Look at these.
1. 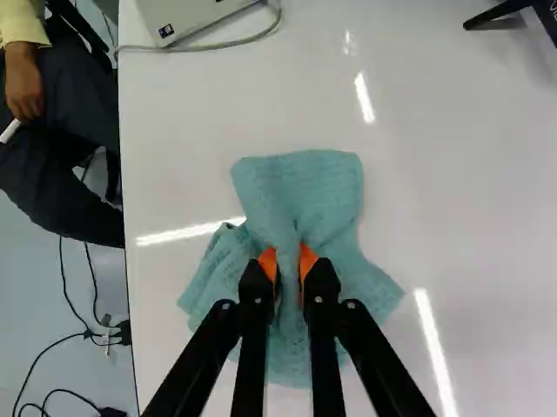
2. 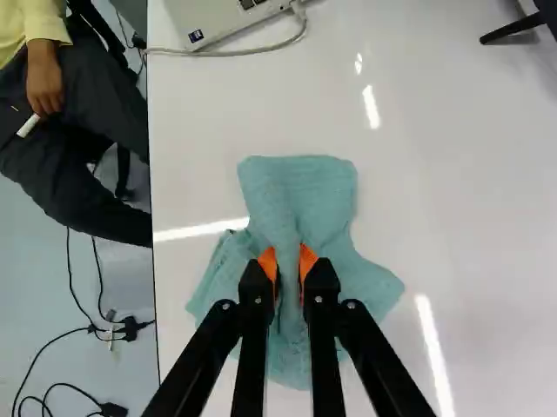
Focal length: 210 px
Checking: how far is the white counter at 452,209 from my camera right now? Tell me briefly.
Somewhere near 21.5cm.

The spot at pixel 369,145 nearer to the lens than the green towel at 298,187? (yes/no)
no

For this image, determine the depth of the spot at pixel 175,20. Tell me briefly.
Maybe 29.4cm.

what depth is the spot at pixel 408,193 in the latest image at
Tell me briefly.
Around 22.3cm.

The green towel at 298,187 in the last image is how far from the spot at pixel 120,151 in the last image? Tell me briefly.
Roughly 121.9cm in a straight line.

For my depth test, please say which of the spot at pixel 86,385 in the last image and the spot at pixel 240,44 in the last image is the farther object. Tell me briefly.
The farther one is the spot at pixel 86,385 in the last image.

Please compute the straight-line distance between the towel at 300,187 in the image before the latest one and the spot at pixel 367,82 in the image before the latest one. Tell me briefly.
That's roughly 15.4cm.

